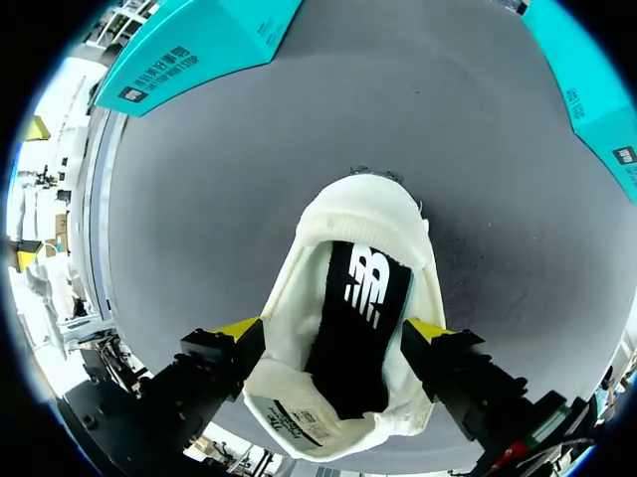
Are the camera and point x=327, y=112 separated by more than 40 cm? No.
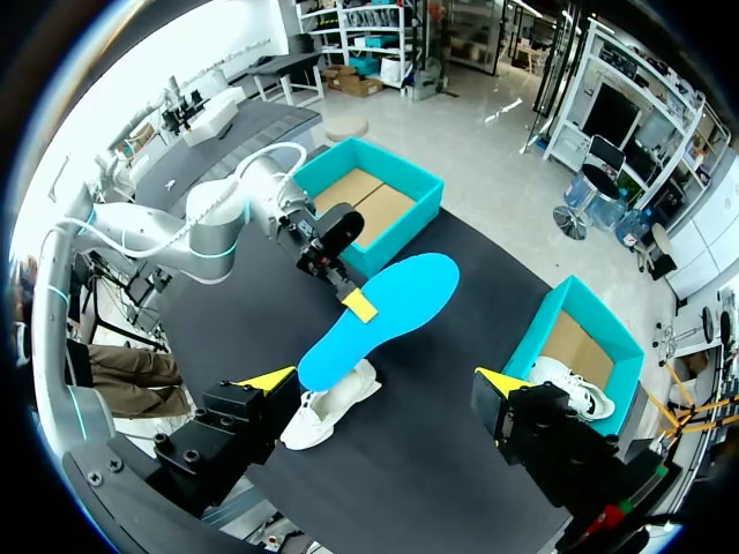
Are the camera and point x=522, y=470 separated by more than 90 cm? No.
